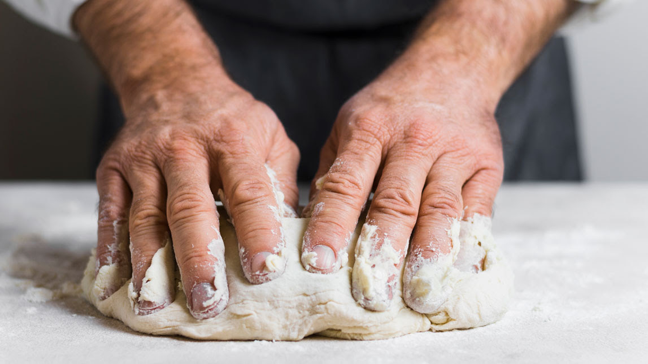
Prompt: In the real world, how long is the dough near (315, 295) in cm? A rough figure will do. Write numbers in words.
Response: twenty-three centimetres

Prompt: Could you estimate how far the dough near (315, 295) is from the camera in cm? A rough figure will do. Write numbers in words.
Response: forty-five centimetres

